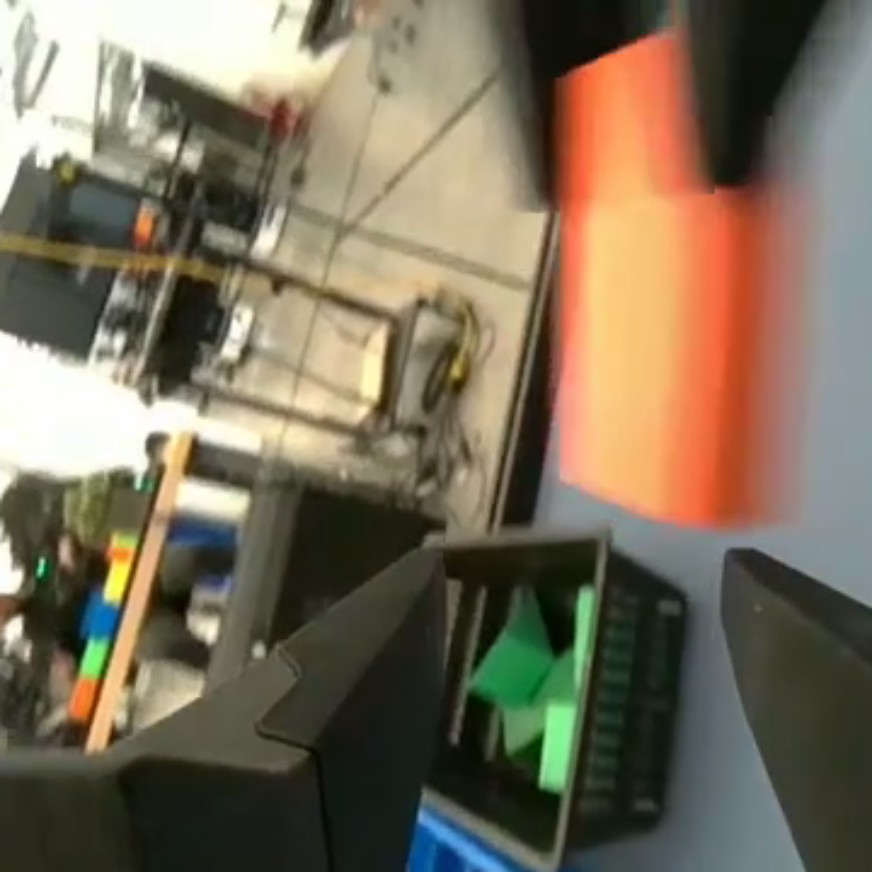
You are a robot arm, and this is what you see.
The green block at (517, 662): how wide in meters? 0.026 meters
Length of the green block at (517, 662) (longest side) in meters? 0.041 meters
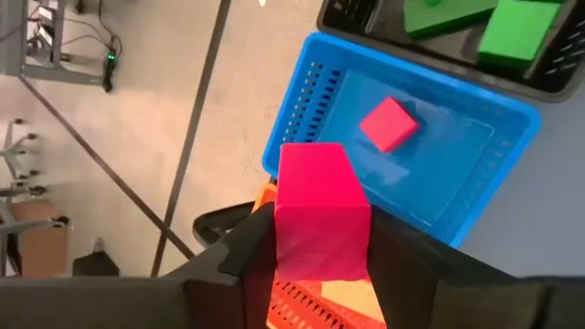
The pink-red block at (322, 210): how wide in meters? 0.029 meters
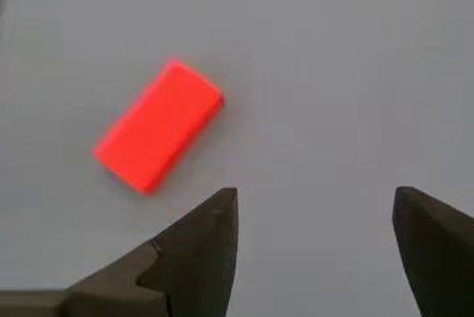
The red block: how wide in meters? 0.034 meters
